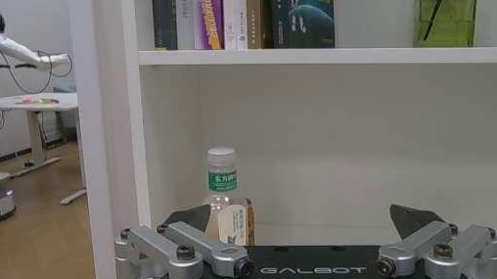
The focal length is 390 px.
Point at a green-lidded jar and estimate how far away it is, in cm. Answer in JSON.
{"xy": [446, 16], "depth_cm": 64.0}
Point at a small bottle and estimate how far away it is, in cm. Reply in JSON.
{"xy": [228, 225], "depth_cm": 54.7}
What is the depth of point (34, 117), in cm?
378.9
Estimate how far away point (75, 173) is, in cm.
367.7
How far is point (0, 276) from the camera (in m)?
1.972
